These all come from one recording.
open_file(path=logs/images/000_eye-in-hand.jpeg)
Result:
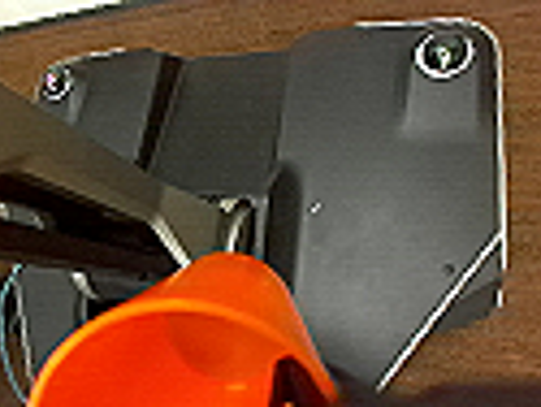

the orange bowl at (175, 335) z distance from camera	6.6 inches
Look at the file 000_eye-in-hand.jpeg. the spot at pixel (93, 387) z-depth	5.1 inches
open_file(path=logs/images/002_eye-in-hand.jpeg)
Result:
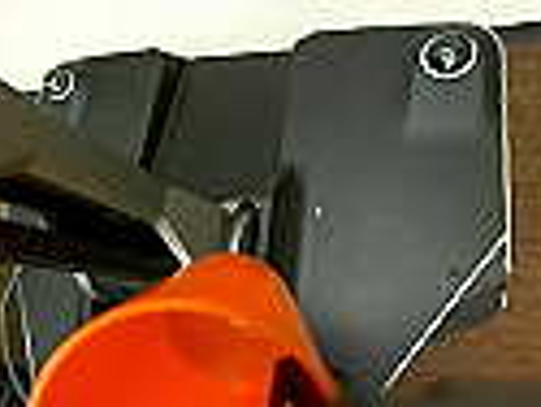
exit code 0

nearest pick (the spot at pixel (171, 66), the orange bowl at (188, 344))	the orange bowl at (188, 344)
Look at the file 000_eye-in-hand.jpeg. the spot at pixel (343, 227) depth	16.4 inches
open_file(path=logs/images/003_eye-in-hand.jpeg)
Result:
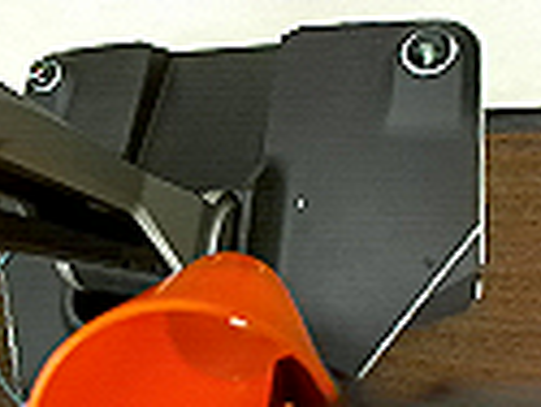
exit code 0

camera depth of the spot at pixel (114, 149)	20.5 inches
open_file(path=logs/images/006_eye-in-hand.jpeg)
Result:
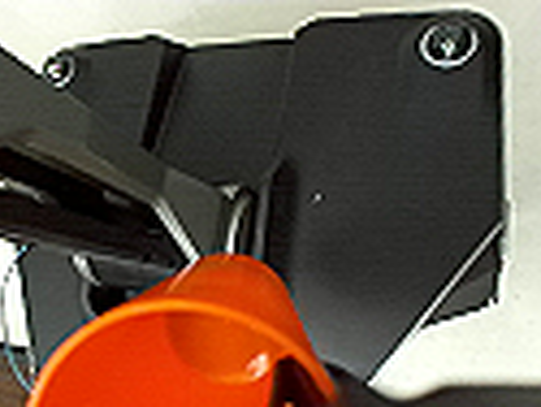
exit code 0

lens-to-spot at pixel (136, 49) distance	22.6 inches
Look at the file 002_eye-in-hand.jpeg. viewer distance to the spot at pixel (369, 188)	16.7 inches
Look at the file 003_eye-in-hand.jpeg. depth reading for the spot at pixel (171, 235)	12.3 inches
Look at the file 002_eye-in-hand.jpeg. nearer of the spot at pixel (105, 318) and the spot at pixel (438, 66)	the spot at pixel (105, 318)
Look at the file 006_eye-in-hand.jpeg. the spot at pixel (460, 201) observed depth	15.6 inches
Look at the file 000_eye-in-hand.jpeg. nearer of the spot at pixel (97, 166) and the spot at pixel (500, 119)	the spot at pixel (97, 166)
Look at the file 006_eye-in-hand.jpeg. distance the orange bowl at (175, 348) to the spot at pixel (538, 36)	31.1 inches
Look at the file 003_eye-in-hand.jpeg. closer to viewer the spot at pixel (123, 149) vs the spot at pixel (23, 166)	the spot at pixel (23, 166)
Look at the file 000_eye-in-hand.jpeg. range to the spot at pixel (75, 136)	8.1 inches
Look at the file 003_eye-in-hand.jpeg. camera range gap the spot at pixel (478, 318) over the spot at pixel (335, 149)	7.7 inches
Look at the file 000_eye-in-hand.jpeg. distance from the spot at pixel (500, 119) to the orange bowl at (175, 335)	15.5 inches
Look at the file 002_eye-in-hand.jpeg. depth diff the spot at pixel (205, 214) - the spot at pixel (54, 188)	5.1 inches
